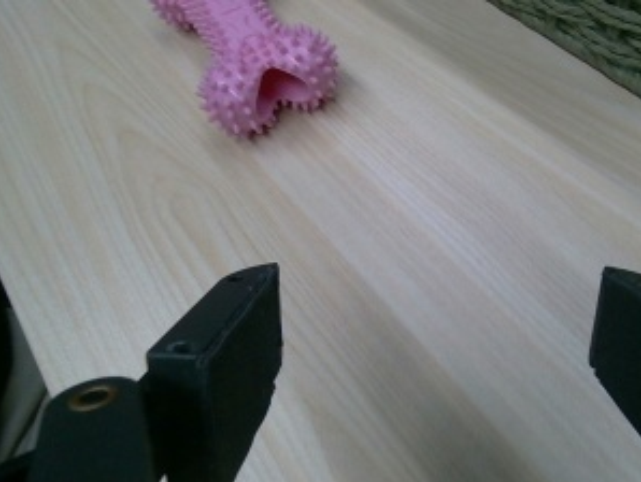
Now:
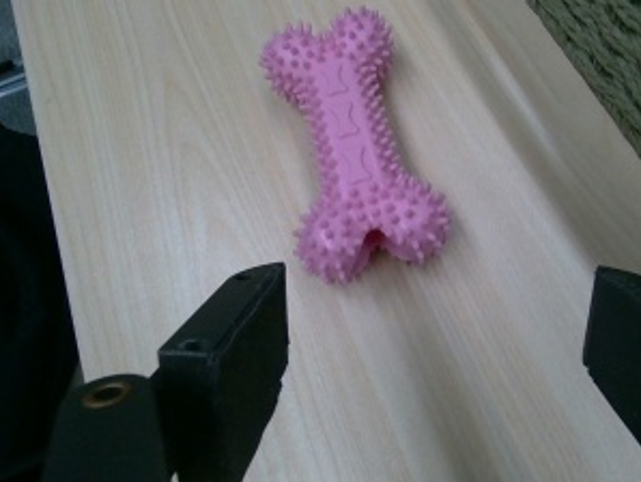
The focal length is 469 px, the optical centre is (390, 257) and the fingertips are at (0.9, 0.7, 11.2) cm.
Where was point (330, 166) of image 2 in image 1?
[219, 35]
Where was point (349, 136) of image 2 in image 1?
[233, 12]
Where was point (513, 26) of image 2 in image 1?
out of view
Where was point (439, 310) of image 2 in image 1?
[350, 141]
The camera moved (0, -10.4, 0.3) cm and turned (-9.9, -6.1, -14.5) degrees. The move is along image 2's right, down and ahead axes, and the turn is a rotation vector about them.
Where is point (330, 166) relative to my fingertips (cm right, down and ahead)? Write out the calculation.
Match in image 1: (219, 35)
Lens distortion: small
Without the rotation = (219, 35) rotated by (9.9, 6.1, 14.5) degrees = (333, -100)
Disparity in y = -100 - 166 = -266 px
Pixels from centre = -100 - 257 = -357 px
Depth = (focal length * move down - pixels from centre * move ahead) / disparity = (469 * (-10.4) - (-357) * 0.3) / (-266) = (-4877.6 - (-107.1)) / (-266) = -4770.5 / (-266) = 17.9 cm
Right of the camera = (x - centre x) * depth / focal length = (330 - 390) * 17.9 / 469 = -2.3 cm
Down from the camera = (y - centre y) * depth / focal length = (166 - 257) * 17.9 / 469 = -3.5 cm
Offset = (right, down, depth) - fingertips = (-2.3, -3.5, 17.9) - (0.9, 0.7, 11.2) = (-3.2, -4.2, 6.7) cm
Between the fingers? no
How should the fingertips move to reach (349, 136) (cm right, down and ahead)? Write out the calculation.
Match in image 1: (233, 12)
Lens distortion: small
Without the rotation = (233, 12) rotated by (9.9, 6.1, 14.5) degrees = (354, -124)
Disparity in y = -124 - 136 = -260 px
Pixels from centre = -124 - 257 = -381 px
Depth = (focal length * move down - pixels from centre * move ahead) / disparity = (469 * (-10.4) - (-381) * 0.3) / (-260) = (-4877.6 - (-114.3)) / (-260) = -4763.3 / (-260) = 18.3 cm
Right of the camera = (x - centre x) * depth / focal length = (349 - 390) * 18.3 / 469 = -1.6 cm
Down from the camera = (y - centre y) * depth / focal length = (136 - 257) * 18.3 / 469 = -4.7 cm
Offset = (right, down, depth) - fingertips = (-1.6, -4.7, 18.3) - (0.9, 0.7, 11.2) = (-2.5, -5.4, 7.1) cm
Between the fingers? no
